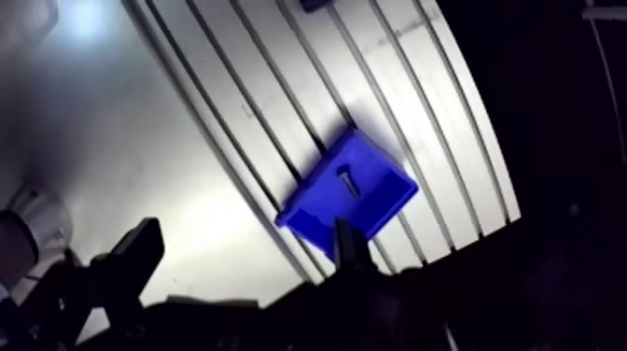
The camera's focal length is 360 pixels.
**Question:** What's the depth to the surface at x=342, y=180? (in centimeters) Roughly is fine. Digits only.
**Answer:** 48

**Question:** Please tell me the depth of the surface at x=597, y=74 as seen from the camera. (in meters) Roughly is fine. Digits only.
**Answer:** 1.20

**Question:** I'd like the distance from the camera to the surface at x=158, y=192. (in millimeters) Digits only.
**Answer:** 509

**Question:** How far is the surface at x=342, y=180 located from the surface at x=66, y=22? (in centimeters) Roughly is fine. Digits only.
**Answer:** 49

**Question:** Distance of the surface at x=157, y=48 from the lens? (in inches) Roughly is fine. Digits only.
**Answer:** 17

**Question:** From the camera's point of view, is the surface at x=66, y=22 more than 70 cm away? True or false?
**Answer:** false

